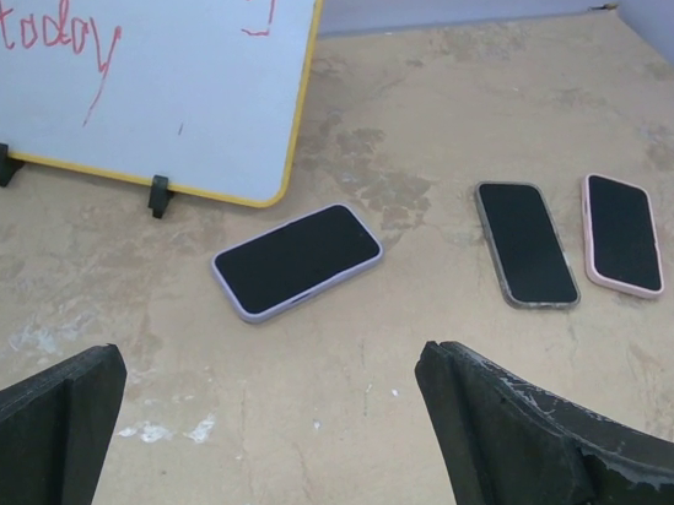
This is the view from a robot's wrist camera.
Query: Please report the distance between the lens and the surface at (x=57, y=282). (Unit: cm)
Result: 43.0
Query: Depth estimate for the surface at (x=578, y=298), please. (Unit: cm)
Result: 51.2
Query: camera to the surface at (x=93, y=378) distance pls
(Unit: cm)
Result: 12.3
Query: Let me know the depth of the surface at (x=464, y=429). (Unit: cm)
Result: 12.3
Query: How much greater is the camera distance to the surface at (x=598, y=178) than to the surface at (x=43, y=223)? (Unit: cm)
Result: 15.4
Query: Based on this photo, what's the distance between the surface at (x=578, y=298) and the surface at (x=303, y=11)? (Unit: cm)
Result: 36.0
